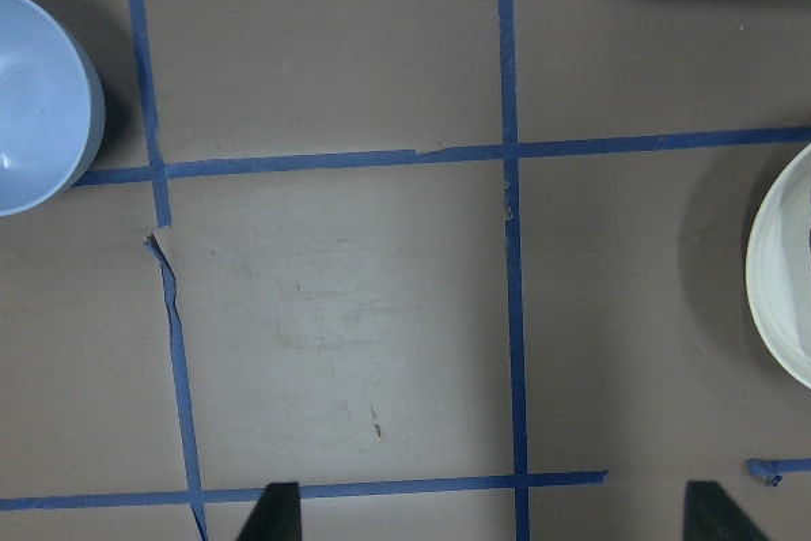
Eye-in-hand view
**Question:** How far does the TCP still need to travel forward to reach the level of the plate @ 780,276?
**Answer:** Around 10.9 in.

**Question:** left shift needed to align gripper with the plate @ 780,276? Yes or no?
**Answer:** No.

